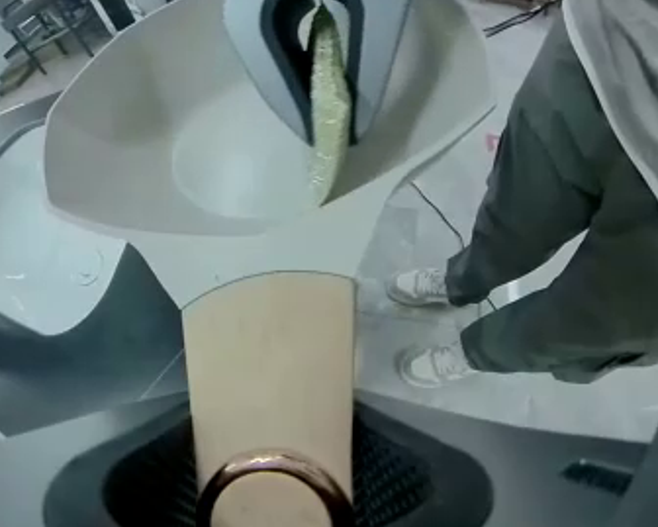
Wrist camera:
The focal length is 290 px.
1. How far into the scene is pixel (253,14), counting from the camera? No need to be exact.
Relative to the camera, pixel (253,14) sits at a depth of 12 cm.
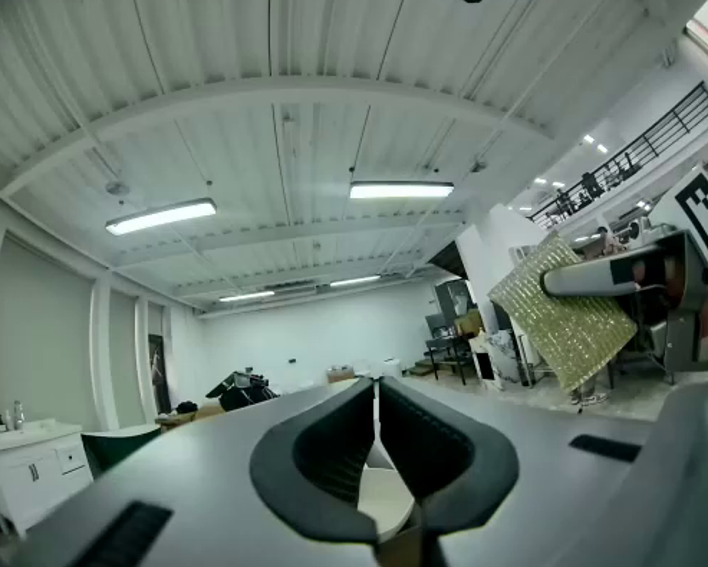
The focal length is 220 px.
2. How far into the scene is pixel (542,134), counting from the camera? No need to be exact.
Relative to the camera, pixel (542,134) sits at a depth of 158 cm.
